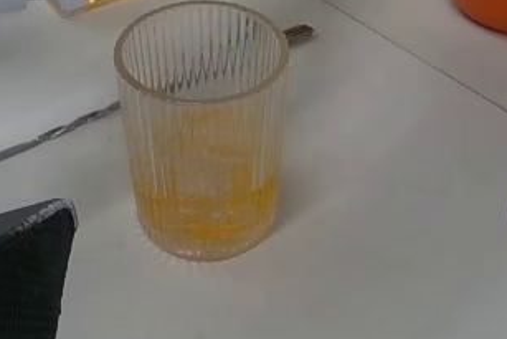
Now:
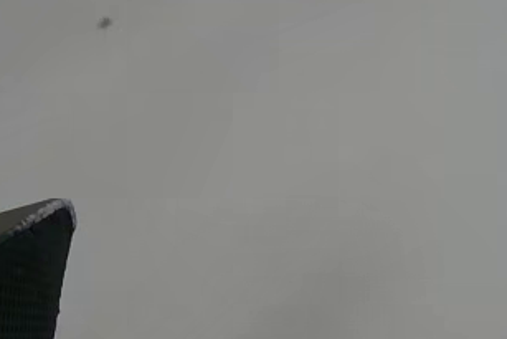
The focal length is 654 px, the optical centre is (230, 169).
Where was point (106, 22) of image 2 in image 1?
out of view
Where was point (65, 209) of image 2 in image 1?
on the gripper
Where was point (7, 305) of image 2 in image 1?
on the gripper
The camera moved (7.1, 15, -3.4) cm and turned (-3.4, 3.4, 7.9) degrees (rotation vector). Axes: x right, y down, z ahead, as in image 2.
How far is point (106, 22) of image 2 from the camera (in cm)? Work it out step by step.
In image 1: out of view, so can't triangulate
Estimated depth ≈ 27.8 cm
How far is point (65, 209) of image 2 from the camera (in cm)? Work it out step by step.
In image 1: it moves with the camera, so can't triangulate
Estimated depth ≈ 10.1 cm
